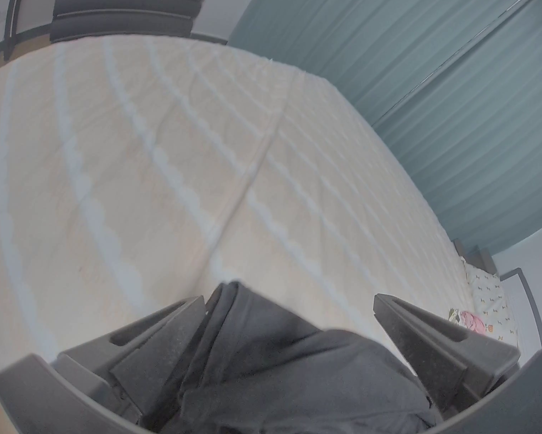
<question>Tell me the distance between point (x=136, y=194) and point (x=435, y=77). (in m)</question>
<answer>Approximately 1.729 meters.</answer>
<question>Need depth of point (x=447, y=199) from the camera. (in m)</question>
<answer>Approximately 1.125 meters.</answer>
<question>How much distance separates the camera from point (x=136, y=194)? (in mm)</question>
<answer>Approximately 139 millimeters.</answer>
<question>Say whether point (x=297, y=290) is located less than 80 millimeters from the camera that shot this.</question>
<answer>No.</answer>
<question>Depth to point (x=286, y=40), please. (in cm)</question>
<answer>Approximately 127.5 centimeters.</answer>
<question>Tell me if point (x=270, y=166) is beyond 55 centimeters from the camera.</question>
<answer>No.</answer>
